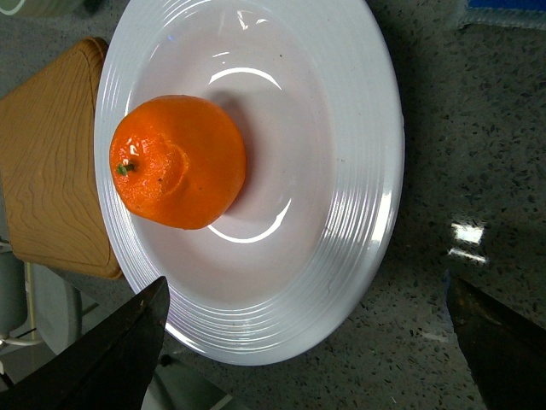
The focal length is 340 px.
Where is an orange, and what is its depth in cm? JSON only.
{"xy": [179, 157], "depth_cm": 15.8}
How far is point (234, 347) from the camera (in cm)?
18.2
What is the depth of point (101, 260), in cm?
30.5
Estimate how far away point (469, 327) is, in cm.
9.1
